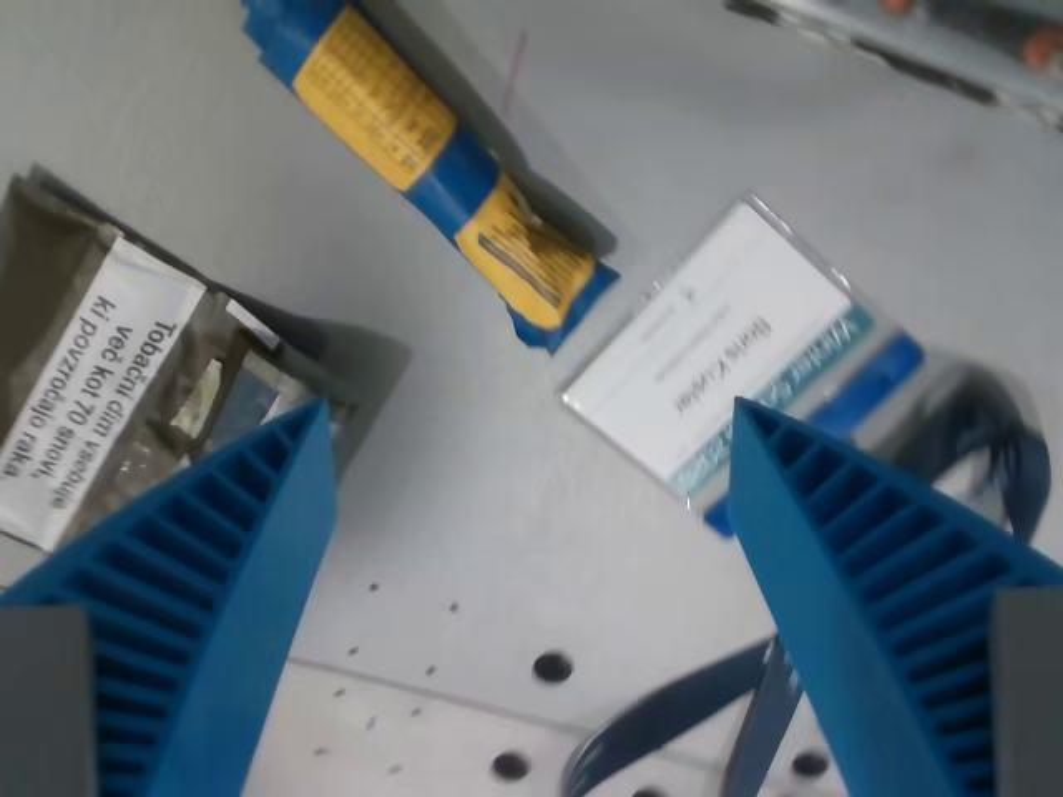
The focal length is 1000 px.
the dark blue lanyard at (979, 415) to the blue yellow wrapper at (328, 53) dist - 26.7cm
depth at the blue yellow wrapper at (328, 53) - 31.6cm
